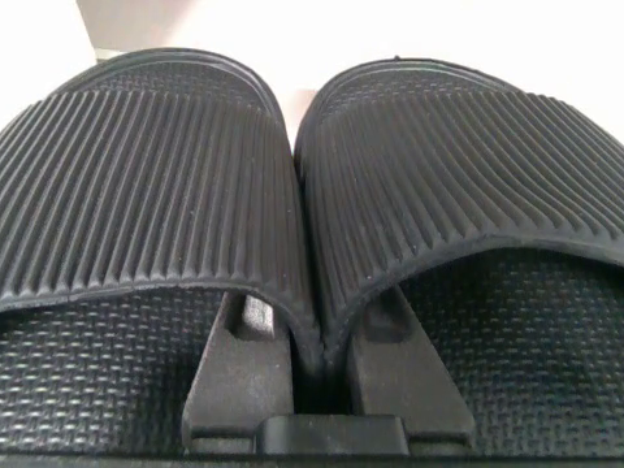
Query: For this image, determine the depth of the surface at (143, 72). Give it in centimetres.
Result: The distance from the camera to the surface at (143, 72) is 13.3cm.
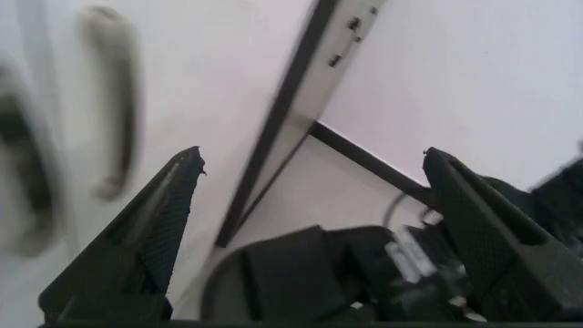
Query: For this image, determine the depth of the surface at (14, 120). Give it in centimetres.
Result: The distance from the camera to the surface at (14, 120) is 12.6cm.
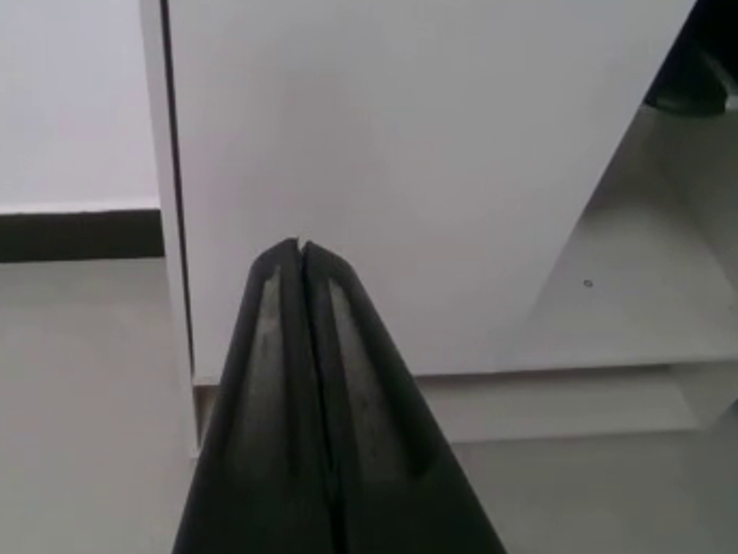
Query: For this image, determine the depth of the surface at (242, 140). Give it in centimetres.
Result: The distance from the camera to the surface at (242, 140) is 39.6cm.
